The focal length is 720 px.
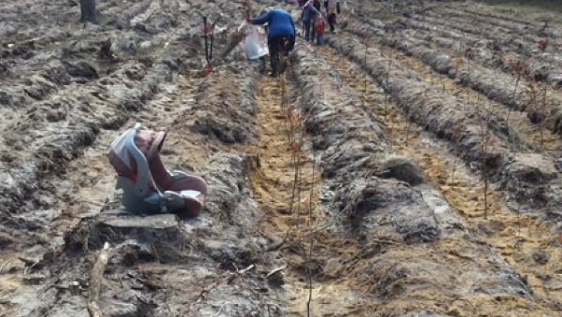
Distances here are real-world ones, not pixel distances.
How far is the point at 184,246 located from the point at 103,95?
5.78 m

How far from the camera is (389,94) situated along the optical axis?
37.4 feet

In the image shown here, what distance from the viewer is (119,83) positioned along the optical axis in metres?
10.7

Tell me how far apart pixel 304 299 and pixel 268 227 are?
1.29 meters

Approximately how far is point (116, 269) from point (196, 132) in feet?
12.6

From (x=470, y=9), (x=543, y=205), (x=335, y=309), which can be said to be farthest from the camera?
(x=470, y=9)

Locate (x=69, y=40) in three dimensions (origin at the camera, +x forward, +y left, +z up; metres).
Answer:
(15.30, 4.48, 2.49)

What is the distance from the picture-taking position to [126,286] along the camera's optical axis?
382 centimetres

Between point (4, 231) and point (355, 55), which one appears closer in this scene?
point (4, 231)

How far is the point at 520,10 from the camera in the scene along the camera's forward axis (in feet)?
107

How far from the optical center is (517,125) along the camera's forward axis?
9.54 m

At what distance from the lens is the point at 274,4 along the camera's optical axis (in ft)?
107

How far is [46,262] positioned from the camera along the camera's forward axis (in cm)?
470

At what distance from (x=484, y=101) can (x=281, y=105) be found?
9.88 ft

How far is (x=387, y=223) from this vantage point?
17.5 ft

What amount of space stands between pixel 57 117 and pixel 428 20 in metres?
20.2

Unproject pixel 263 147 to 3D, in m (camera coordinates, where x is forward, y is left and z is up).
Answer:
(8.34, 0.20, 0.13)

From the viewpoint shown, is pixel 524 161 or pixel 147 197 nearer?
pixel 147 197

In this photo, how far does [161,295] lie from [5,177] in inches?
114

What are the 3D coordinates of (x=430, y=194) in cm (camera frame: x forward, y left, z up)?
(622, -129, -31)

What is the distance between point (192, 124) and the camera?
7787mm

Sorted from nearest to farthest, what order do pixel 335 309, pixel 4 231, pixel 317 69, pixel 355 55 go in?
pixel 335 309 < pixel 4 231 < pixel 317 69 < pixel 355 55

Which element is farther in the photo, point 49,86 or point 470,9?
point 470,9
